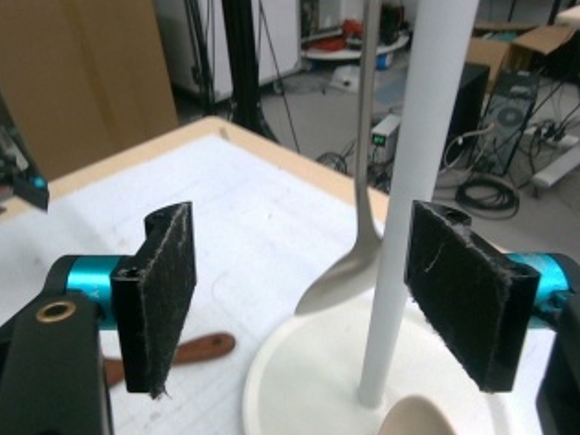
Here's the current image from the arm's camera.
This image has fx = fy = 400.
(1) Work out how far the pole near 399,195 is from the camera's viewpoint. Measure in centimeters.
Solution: Around 18.9 centimeters.
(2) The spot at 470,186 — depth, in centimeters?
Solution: Around 169.7 centimeters.
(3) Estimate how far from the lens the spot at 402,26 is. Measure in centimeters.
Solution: Around 318.4 centimeters.
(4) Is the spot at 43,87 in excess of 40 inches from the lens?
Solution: Yes.
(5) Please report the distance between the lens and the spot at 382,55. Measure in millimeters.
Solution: Around 2849 millimeters.
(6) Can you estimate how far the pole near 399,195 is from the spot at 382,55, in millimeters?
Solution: Around 2949 millimeters.
